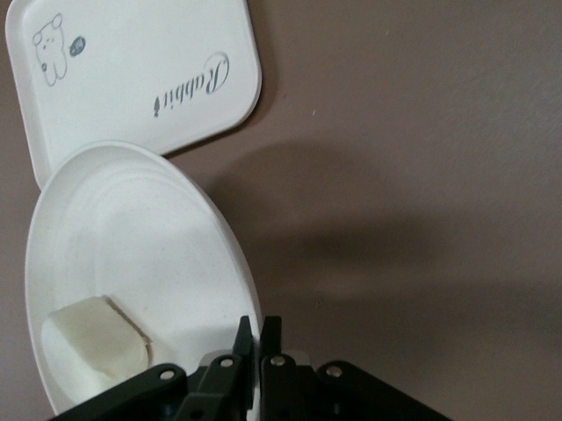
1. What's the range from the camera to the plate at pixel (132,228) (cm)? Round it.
Its depth is about 21cm.
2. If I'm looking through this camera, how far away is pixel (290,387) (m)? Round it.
That's 0.10m.
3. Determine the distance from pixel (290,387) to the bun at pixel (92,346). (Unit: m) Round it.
About 0.14m apart.
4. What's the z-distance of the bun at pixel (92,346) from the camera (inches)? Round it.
I'd say 7in.
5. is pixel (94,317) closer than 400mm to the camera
Yes.
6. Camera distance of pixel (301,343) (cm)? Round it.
Looks like 25cm.
